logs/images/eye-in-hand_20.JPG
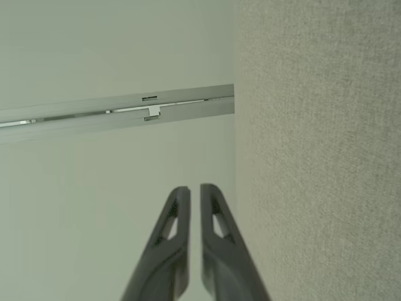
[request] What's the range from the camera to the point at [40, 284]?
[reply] 76.6 cm.
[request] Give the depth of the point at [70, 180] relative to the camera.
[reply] 68.0 cm.
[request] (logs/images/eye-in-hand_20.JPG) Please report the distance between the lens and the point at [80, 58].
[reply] 60.5 cm.
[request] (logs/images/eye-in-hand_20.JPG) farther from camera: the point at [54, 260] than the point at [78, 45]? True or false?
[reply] True.
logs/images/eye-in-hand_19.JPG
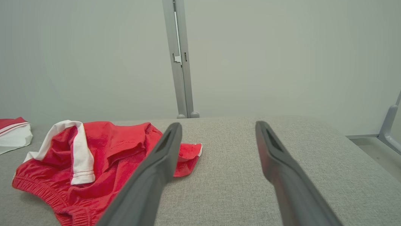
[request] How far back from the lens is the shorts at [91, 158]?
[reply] 28.1 cm.
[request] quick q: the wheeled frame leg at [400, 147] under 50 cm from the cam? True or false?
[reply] False.
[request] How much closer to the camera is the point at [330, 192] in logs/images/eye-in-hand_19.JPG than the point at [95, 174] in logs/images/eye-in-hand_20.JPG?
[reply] 43.3 cm.
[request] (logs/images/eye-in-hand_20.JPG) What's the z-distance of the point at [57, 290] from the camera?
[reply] 78.1 cm.
